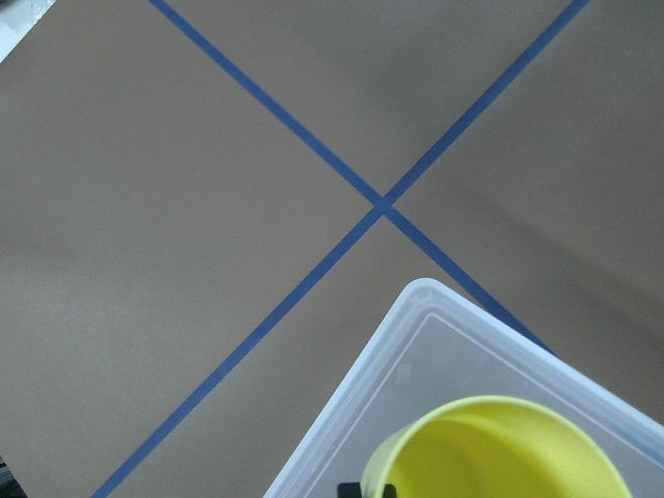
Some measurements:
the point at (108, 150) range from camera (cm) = 45.2
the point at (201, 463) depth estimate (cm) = 38.9
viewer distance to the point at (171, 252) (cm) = 42.3
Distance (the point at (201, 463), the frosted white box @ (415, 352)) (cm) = 19.5
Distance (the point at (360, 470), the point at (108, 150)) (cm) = 35.8
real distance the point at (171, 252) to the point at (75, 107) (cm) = 18.4
